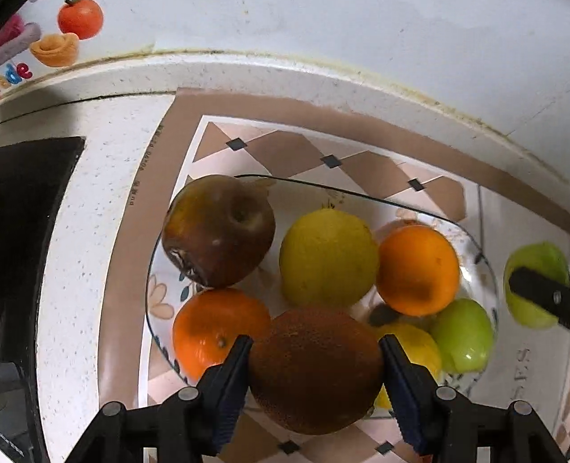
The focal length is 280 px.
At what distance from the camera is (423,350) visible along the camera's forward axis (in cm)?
13.8

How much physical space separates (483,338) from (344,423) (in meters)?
0.131

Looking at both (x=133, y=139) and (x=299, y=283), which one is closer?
(x=299, y=283)

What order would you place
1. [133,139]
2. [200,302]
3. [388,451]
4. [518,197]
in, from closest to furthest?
[200,302]
[388,451]
[133,139]
[518,197]

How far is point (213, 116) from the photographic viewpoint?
0.778 feet

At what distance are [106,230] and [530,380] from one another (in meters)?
0.472

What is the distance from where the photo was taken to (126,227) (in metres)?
0.202

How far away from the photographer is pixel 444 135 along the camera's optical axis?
239 millimetres

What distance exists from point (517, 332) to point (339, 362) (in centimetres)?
26.6

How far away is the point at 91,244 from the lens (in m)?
0.197

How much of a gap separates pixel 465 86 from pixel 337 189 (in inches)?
6.29

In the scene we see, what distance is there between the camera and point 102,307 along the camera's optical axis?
183 mm

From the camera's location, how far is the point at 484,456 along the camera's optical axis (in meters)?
0.158

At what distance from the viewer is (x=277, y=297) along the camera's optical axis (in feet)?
0.624

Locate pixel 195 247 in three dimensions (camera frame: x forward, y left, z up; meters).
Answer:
(0.137, 0.046, -0.007)

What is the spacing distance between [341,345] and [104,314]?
0.640ft

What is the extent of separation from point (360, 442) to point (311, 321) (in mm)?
163

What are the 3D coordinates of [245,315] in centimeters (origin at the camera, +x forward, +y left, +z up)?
(14.2, 2.2, -4.5)

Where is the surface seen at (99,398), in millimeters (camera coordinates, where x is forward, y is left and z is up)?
(161, 164, -131)

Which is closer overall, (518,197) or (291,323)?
(291,323)

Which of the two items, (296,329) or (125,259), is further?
(125,259)

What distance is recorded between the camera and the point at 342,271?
0.142 meters

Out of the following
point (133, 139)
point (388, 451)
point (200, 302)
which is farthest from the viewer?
point (133, 139)
